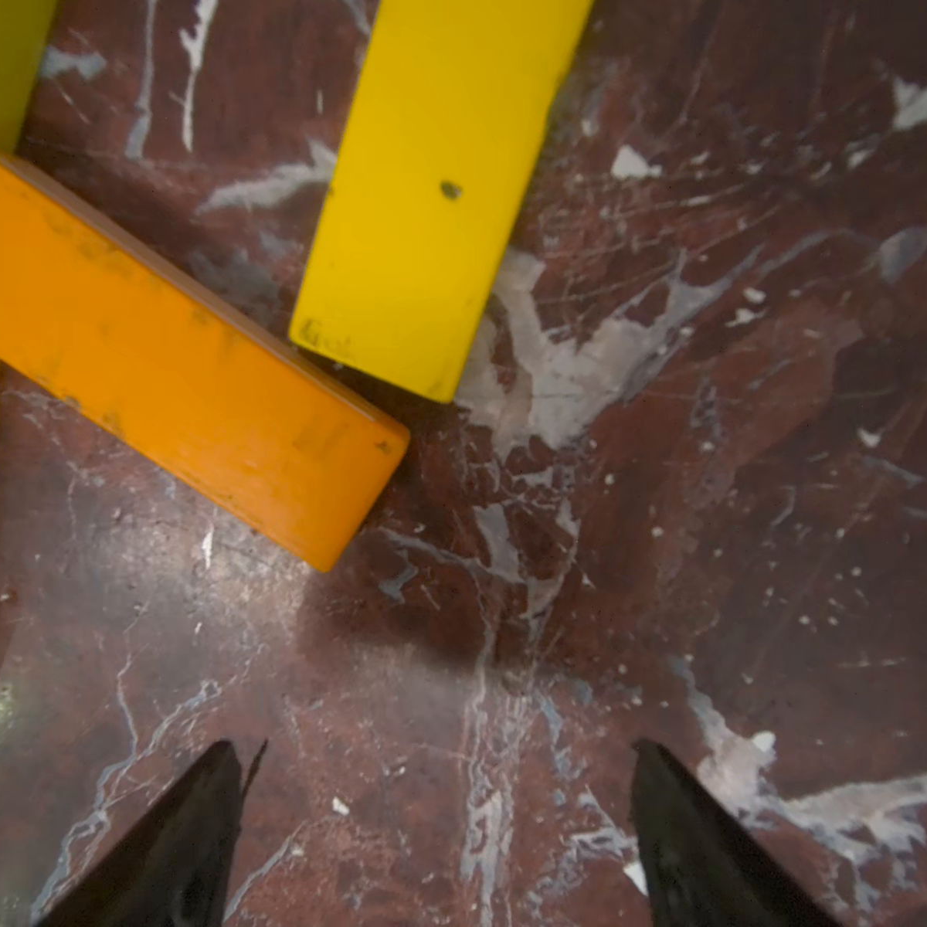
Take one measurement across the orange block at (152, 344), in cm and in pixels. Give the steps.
Actual size ≈ 3.0 cm
Edges: (99, 424), (195, 282)
Size in the image = √((195 - 99)² + (424 - 282)²) = 171 px
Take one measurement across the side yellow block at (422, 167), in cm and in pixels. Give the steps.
Actual size ≈ 2.9 cm
Edges: (343, 140), (519, 202)
Size in the image = √((519 - 343)² + (202 - 140)²) = 187 px
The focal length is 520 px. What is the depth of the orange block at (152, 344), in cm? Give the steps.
Depth = focal length × actual size / size in the image = 520 × 3.0 / 171 = 9.1 cm
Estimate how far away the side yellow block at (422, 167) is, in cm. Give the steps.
Depth = focal length × actual size / size in the image = 520 × 2.9 / 187 = 8.1 cm
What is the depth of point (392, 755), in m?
0.123
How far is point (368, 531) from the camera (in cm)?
11.2
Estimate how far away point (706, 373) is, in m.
0.101
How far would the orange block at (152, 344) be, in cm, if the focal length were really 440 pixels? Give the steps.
Depth = focal length × actual size / size in the image = 440 × 3.0 / 171 = 7.7 cm
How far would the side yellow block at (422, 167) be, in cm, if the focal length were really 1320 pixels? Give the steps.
Depth = focal length × actual size / size in the image = 1320 × 2.9 / 187 = 20.5 cm
